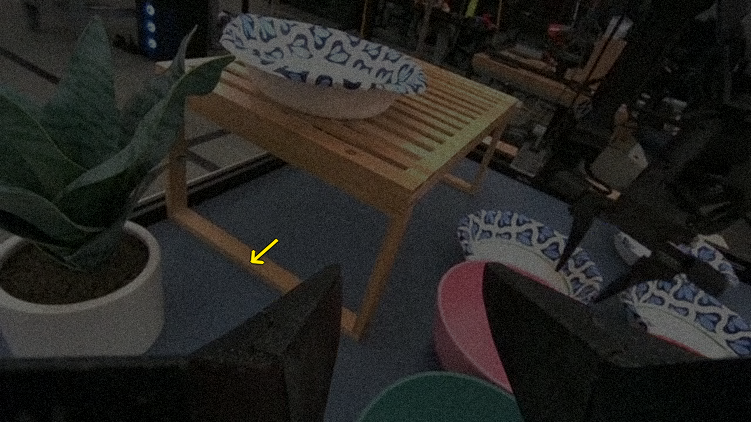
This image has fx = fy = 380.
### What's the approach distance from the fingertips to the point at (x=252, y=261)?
24.3 centimetres

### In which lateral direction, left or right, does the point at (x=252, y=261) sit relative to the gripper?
left

